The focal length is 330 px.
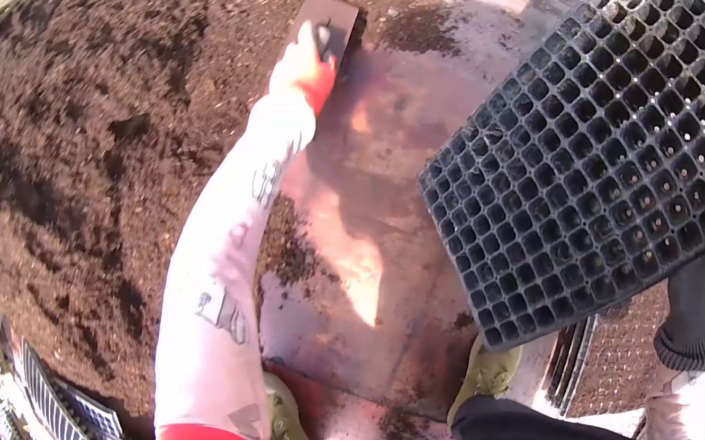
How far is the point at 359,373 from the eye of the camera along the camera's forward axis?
0.534 metres

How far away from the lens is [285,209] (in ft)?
1.766

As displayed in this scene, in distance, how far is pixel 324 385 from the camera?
0.539 m

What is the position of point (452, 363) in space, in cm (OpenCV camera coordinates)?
(17.5, 25.5, 51.6)

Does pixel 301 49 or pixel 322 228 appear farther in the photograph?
pixel 322 228

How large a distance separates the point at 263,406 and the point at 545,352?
0.533 m

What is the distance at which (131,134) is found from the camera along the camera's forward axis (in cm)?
46.7

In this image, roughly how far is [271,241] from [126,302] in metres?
0.336

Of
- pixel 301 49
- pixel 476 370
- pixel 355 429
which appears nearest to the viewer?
pixel 301 49

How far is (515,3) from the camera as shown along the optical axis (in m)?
0.498

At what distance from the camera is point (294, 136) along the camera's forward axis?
0.346 meters

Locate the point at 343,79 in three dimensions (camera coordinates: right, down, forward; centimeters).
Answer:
(-1.9, -24.9, 53.7)

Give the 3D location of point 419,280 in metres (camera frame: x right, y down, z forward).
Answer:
(0.110, 0.100, 0.525)

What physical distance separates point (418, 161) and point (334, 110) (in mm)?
169

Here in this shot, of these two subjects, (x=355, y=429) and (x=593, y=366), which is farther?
(x=355, y=429)

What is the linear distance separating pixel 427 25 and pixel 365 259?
1.439ft

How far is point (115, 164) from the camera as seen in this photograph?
0.450 m

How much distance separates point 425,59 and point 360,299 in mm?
434

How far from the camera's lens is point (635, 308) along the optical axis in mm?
376

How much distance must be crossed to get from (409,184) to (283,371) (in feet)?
1.330

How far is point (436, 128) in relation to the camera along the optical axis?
0.517m

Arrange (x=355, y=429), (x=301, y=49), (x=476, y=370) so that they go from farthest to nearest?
(x=355, y=429)
(x=476, y=370)
(x=301, y=49)
